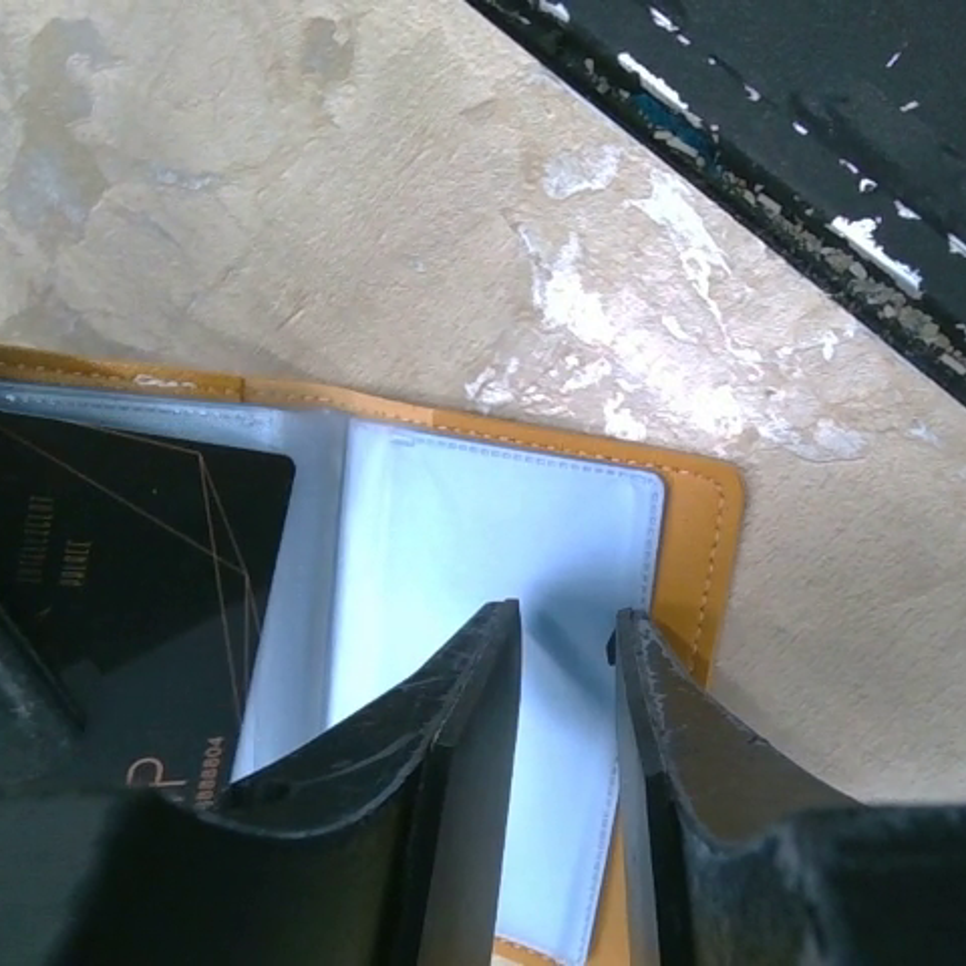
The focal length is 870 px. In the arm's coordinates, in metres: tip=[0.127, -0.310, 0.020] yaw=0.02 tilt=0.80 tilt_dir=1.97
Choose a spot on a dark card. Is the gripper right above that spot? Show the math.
Dark card: pixel (117, 524)
Spot straight below the gripper: (584, 620)
Error right in the image ≈ -0.072 m
Error up in the image ≈ 0.018 m
Image right, in the arm's axes = (cos(yaw), sin(yaw)) = (cos(0.02), sin(0.02)) = (1.000, 0.020)
Image up, in the arm's axes = (-sin(yaw), cos(yaw)) = (-0.020, 1.000)
Move = error right × image right + error up × image up = -0.072 × (1.000, 0.020) + 0.018 × (-0.020, 1.000) = (-0.072, 0.017) m
Goal = tip + move = (0.127, -0.310) + (-0.072, 0.017) = (0.055, -0.293) m
Distance to move = √((-0.072)² + 0.017²) = 0.074 m
Lined up (within 0.02 m)? 0.074 ≥ 0.02, so no
